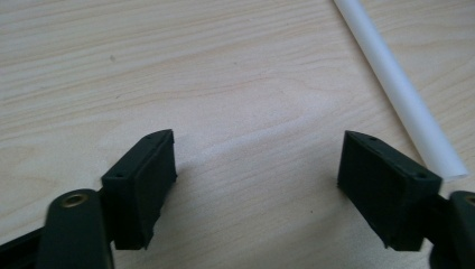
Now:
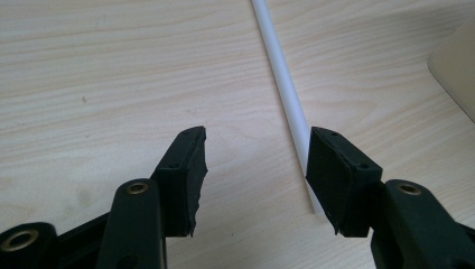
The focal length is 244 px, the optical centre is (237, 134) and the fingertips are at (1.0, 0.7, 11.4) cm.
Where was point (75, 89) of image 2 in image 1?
[102, 48]
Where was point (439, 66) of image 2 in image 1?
out of view
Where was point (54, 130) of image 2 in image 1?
[79, 92]
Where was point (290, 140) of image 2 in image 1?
[377, 89]
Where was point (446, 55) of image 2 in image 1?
out of view
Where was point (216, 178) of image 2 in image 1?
[280, 140]
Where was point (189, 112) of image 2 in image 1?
[238, 65]
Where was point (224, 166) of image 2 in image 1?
[289, 125]
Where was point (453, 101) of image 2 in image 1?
out of view
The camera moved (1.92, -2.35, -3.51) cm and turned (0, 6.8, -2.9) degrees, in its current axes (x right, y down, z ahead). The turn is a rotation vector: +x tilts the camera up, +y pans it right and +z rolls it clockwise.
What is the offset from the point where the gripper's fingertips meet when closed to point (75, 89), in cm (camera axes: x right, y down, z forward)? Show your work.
Match in image 1: (102, 48)
Lens distortion: small
Corrected for the turn = (102, 48) rotated by (0, -6.8, 2.9) degrees = (66, 33)
Disparity in y = 33 − 89 = -56 px
Pixels from centre = 33 − 134 = -101 px
Depth = (focal length × move down − pixels from centre × move ahead) / disparity = (244 × (-2.35) − (-101) × (-3.51)) / (-56) = (-573.4 − 354.51) / (-56) = -927.91 / (-56) = 16.6 cm
Right of the camera = (x − centre x) × depth / focal length = (75 − 237) × 16.6 / 244 = -11.0 cm
Down from the camera = (y − centre y) × depth / focal length = (89 − 134) × 16.6 / 244 = -3.1 cm
Offset = (right, down, depth) − fingertips = (-11.0, -3.1, 16.6) − (1.0, 0.7, 11.4) = (-12.0, -3.8, 5.2) cm
If I closed now, would that point be between the fingertips? no
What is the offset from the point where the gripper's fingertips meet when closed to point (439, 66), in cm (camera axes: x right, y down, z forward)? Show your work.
Match in image 1: out of view, so can't triangulate
Depth ≈ 21.7 cm
Right of the camera ≈ 18.2 cm
Down from the camera ≈ -6.1 cm
Offset = (right, down, depth) − fingertips = (18.2, -6.1, 21.7) − (1.0, 0.7, 11.4) = (17.2, -6.8, 10.3) cm
If I closed now, would that point be between the fingertips? no
